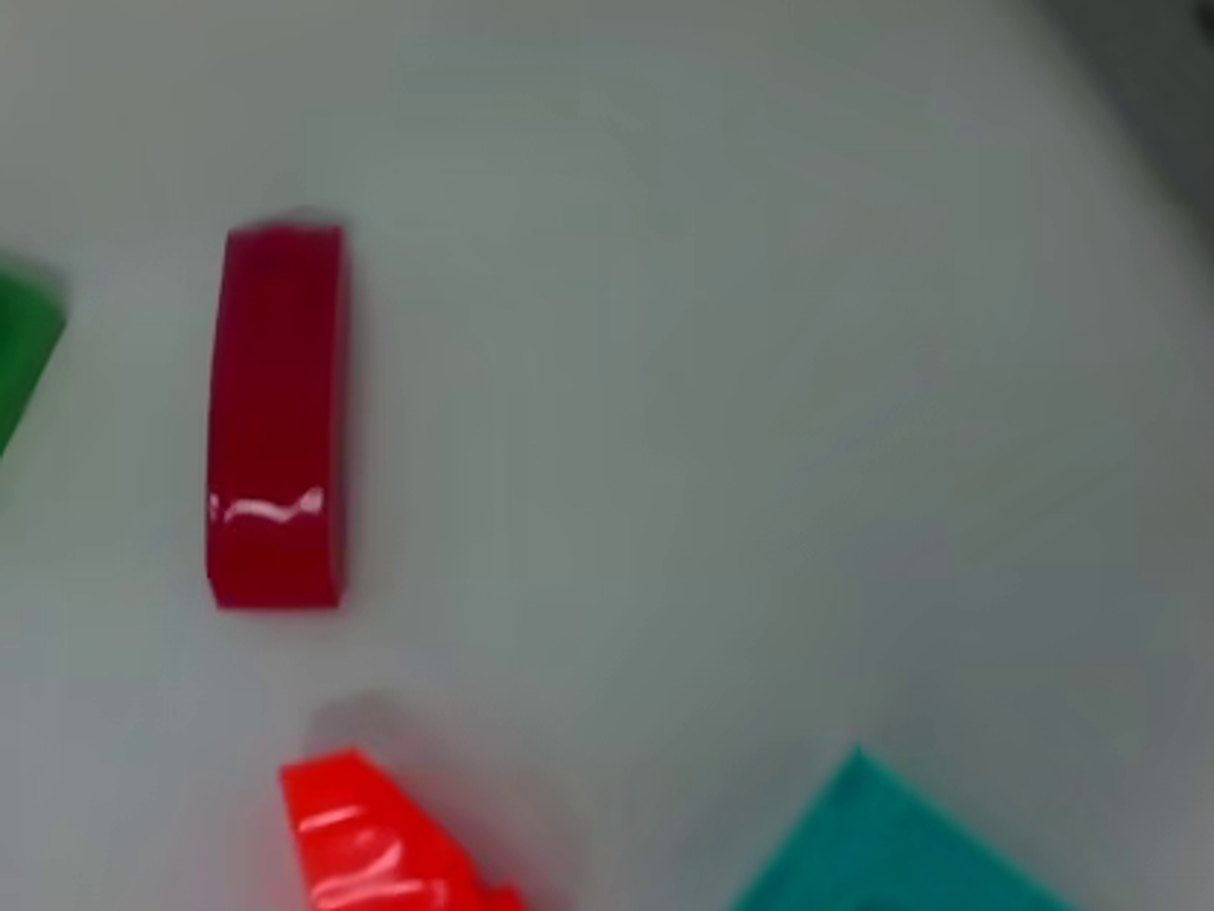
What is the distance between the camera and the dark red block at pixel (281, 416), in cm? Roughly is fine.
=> It's roughly 22 centimeters from the lens.
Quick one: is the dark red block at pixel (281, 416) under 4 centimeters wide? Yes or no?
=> yes
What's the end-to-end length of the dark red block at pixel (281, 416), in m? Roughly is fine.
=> Best guess, 0.05 meters.
